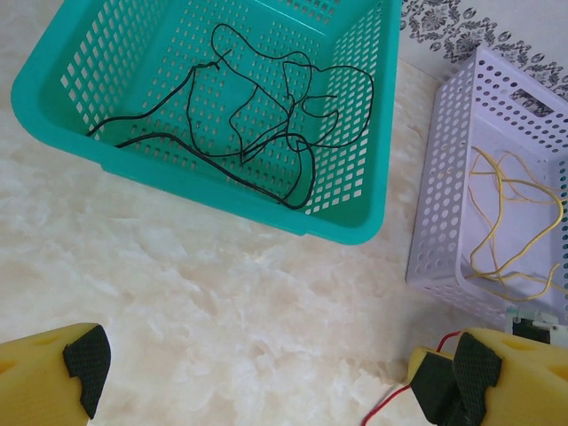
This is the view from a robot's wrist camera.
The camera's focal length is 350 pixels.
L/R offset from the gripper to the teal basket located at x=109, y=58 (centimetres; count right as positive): -14
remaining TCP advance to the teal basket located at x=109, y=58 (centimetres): 24
